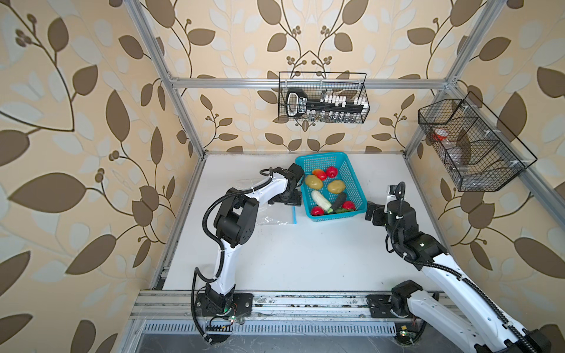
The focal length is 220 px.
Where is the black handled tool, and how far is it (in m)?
(297, 103), 0.847 m
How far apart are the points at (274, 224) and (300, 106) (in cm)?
50.6
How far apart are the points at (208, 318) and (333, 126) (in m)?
0.975
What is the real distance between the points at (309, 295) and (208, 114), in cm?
92.4
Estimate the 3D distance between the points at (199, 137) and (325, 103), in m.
0.728
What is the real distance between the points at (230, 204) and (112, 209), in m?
0.405
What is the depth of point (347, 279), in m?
0.821
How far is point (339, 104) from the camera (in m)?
0.833
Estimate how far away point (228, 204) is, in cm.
56.4
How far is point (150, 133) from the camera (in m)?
0.844
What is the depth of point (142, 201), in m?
0.792
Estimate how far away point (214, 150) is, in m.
1.256
